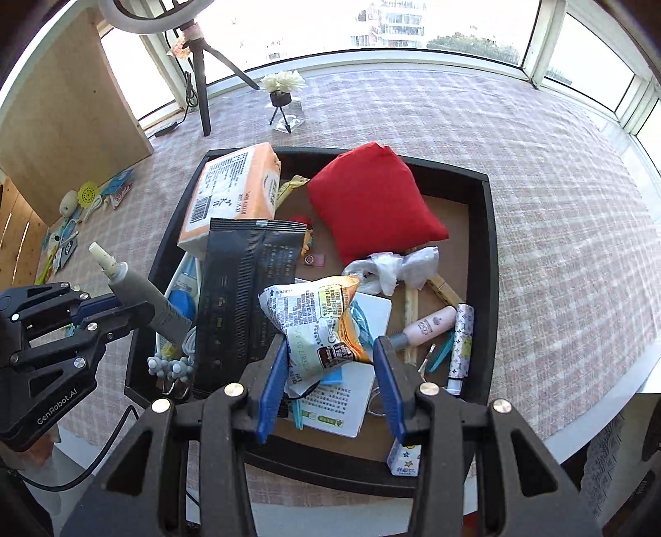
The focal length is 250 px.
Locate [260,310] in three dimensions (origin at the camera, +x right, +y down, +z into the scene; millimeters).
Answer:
(-50, 25, 173)

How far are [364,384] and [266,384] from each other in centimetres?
12.2

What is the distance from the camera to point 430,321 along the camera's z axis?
8.53 inches

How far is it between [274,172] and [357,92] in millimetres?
282

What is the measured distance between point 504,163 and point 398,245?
0.257 metres

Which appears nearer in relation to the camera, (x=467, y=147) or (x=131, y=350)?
(x=131, y=350)

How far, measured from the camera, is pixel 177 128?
1.329 ft

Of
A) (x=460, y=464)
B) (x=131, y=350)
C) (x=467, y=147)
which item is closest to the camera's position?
(x=460, y=464)

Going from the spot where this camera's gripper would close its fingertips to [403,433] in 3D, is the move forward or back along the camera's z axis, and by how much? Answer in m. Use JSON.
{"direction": "back", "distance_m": 0.066}

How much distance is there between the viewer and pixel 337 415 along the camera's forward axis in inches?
6.95

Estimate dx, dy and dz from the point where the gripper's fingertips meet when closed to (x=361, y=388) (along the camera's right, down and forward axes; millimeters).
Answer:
(22, 51, 53)

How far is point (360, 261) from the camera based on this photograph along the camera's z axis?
0.228 meters

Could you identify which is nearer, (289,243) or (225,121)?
(289,243)

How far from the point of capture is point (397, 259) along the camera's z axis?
221 mm

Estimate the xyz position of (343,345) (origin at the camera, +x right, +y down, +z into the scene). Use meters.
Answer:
(0.006, 0.035, 0.123)

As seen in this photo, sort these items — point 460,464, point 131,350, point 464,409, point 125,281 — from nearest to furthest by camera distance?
point 460,464
point 464,409
point 125,281
point 131,350

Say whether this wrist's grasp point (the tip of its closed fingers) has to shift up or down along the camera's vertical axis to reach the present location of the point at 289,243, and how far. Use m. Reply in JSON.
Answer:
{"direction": "up", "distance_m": 0.060}

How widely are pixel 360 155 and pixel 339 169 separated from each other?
0.086 feet

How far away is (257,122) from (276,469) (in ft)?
1.580

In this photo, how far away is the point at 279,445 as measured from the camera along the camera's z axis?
0.201m

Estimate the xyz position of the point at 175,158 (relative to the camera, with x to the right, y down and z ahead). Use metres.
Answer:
(-0.289, -0.217, 0.368)

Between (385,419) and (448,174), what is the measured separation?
26.3cm

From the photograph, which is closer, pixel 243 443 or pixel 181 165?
pixel 243 443

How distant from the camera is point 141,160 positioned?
0.392 meters

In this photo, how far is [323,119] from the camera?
351 millimetres

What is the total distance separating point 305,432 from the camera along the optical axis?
0.213 meters

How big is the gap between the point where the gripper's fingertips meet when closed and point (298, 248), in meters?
0.080
